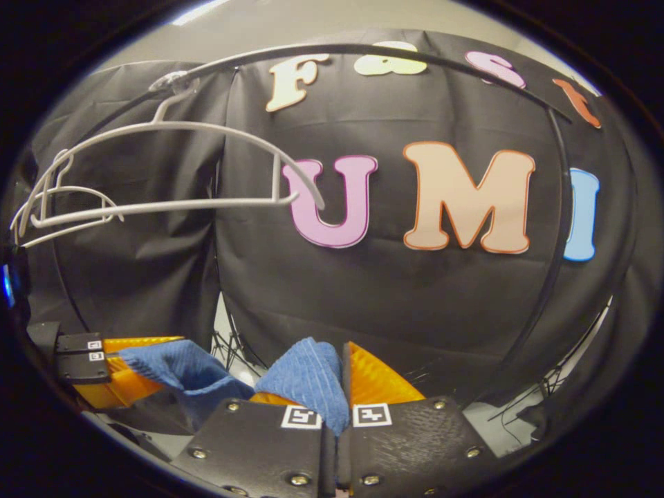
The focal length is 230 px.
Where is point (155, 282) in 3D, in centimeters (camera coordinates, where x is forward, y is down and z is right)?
(55.8, 12.2, -59.0)

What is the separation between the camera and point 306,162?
61.9cm

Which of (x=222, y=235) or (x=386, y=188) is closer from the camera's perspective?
(x=386, y=188)

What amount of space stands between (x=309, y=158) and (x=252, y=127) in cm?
33.4

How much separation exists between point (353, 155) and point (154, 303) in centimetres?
84.1

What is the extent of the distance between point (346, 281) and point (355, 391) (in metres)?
0.558

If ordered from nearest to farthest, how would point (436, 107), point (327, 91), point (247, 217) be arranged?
point (436, 107)
point (327, 91)
point (247, 217)

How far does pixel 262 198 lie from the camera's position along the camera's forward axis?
0.708m

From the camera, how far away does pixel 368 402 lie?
7.0cm

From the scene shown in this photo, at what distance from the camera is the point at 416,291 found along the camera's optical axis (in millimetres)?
559

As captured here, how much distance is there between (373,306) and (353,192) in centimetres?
36.9

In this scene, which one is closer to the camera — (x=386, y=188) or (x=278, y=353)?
(x=386, y=188)

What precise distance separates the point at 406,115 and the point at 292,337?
898mm

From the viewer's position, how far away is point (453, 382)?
54.5 centimetres

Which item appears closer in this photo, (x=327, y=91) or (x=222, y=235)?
(x=327, y=91)

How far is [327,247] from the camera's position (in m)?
0.643

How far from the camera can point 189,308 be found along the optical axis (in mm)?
696

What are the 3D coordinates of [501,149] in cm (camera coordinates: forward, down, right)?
(38.4, -29.5, 43.1)

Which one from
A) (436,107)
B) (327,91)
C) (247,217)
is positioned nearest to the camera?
(436,107)

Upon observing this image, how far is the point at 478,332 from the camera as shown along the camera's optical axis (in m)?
0.497

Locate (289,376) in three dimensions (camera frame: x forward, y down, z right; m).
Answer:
(0.088, 0.069, -0.021)

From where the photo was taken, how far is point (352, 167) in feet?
1.829

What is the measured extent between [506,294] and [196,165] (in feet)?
3.691
